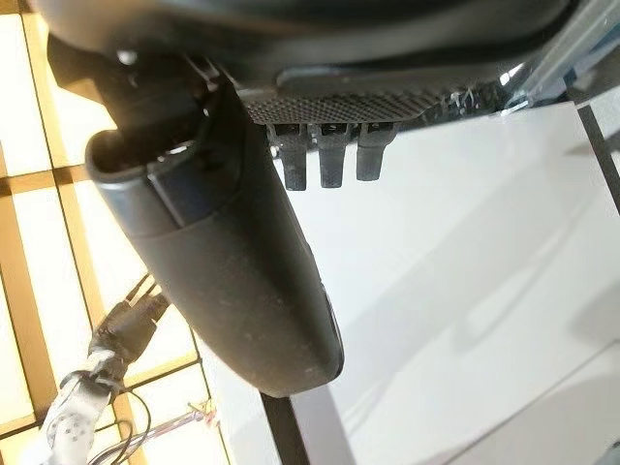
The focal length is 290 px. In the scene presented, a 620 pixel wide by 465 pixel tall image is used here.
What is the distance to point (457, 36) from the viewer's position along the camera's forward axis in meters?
0.044

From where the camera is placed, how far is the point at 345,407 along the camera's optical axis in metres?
0.318

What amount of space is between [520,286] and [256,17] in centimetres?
53.4

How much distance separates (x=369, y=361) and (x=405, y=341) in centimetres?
5.6

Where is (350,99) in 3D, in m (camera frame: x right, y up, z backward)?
(0.009, 0.033, -0.068)

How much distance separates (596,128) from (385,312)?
0.686 meters

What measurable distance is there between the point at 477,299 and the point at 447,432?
176 millimetres

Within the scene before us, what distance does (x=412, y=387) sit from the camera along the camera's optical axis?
1.157 feet

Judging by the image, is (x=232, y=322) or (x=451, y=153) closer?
(x=232, y=322)

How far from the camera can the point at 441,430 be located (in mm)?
351

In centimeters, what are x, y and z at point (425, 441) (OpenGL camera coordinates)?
(13.5, -23.0, -34.1)

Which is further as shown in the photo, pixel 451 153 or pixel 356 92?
pixel 451 153

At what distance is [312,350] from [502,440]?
444 millimetres

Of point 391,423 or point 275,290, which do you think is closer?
point 275,290

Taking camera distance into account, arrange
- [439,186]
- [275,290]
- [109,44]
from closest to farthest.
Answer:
1. [109,44]
2. [275,290]
3. [439,186]

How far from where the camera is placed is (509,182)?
504 millimetres

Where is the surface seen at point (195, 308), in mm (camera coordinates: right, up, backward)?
(-25, -15, -65)

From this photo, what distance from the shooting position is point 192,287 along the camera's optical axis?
0.061 m

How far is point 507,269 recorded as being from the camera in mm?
449

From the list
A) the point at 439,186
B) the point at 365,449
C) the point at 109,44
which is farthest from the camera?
the point at 439,186

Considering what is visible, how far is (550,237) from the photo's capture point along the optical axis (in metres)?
0.498

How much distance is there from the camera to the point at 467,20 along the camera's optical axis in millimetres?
42

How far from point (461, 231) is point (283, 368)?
1.427 feet
